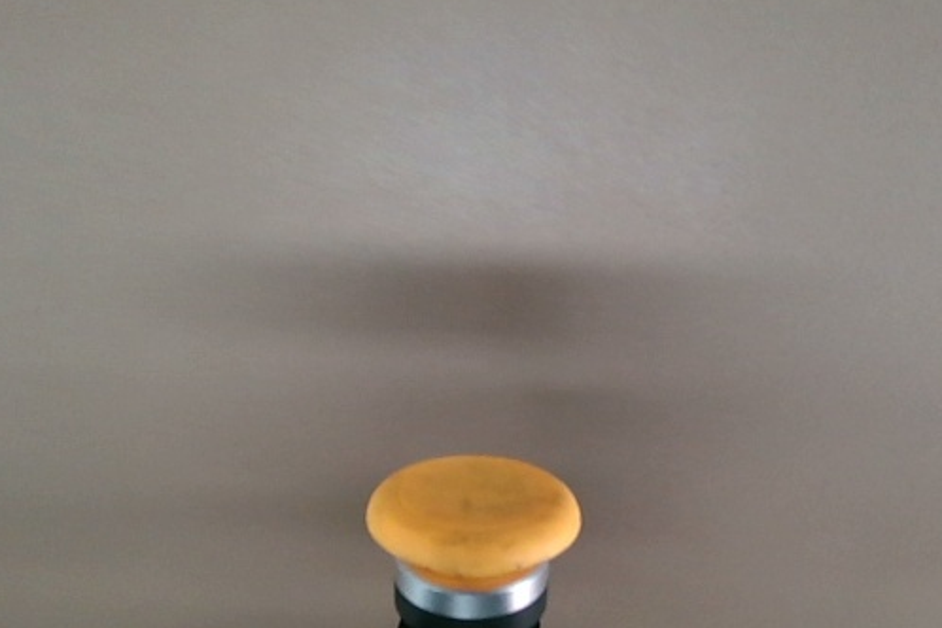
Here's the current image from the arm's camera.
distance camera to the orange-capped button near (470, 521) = 5.6 in
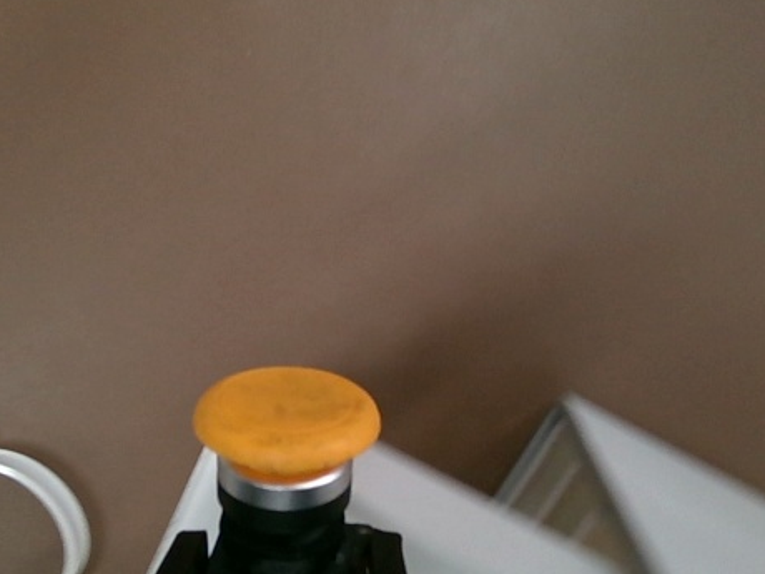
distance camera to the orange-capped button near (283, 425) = 5.6 in
